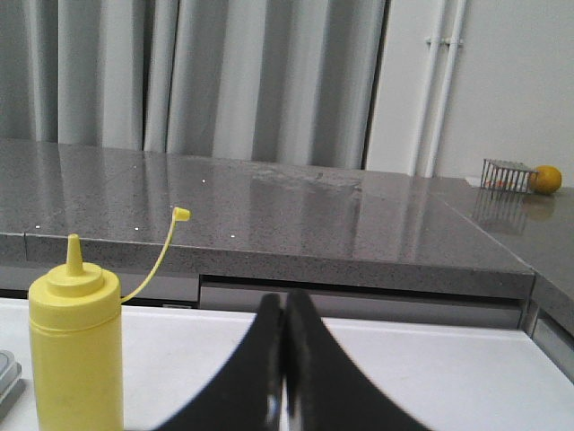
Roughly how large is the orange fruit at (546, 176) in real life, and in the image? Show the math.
Physical size: about 6.9 cm
Edge pixels: (546, 165), (546, 194)
Size in pixels = 194 - 165 = 29 px
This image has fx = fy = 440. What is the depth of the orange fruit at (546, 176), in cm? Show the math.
Distance = focal length * physical size / size in pixels = 440 * 6.9 / 29 = 104.7 cm
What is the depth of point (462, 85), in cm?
111.3
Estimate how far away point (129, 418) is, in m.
0.42
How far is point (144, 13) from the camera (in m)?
1.11
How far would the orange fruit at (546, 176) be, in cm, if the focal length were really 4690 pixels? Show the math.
Distance = focal length * physical size / size in pixels = 4690 * 6.9 / 29 = 1115.9 cm
